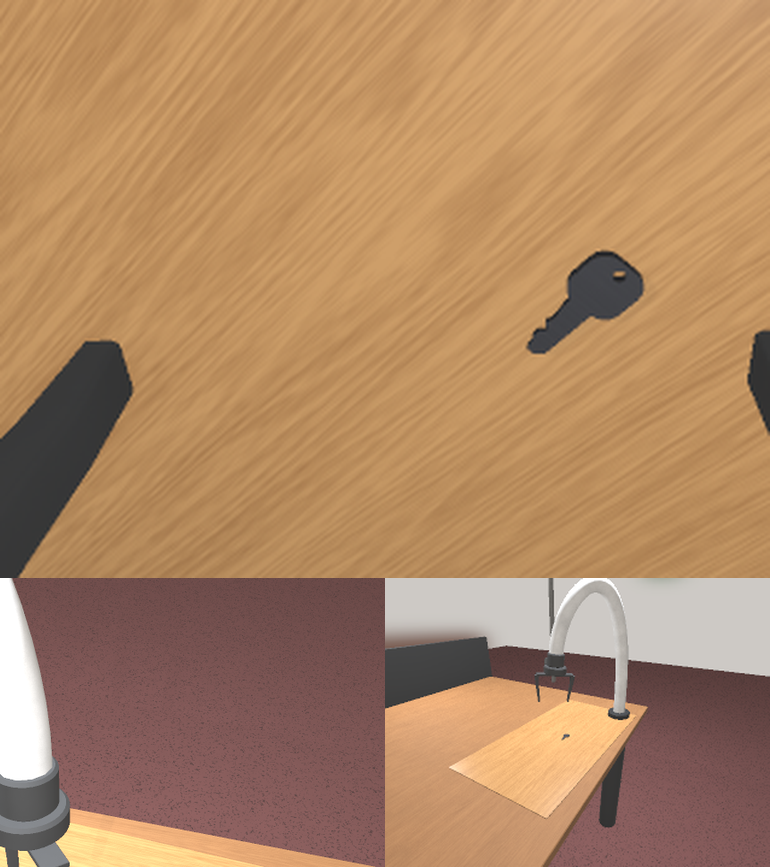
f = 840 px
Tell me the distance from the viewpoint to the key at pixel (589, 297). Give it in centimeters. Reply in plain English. It's about 24.5 cm away.
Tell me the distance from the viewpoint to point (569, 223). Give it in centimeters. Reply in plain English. It's about 23.6 cm away.
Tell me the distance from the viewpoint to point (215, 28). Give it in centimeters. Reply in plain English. It's about 22.3 cm away.
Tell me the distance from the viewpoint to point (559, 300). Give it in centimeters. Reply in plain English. It's about 25.1 cm away.
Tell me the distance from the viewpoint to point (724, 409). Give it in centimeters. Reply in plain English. It's about 26.3 cm away.
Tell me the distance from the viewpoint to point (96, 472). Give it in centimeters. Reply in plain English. It's about 33.0 cm away.
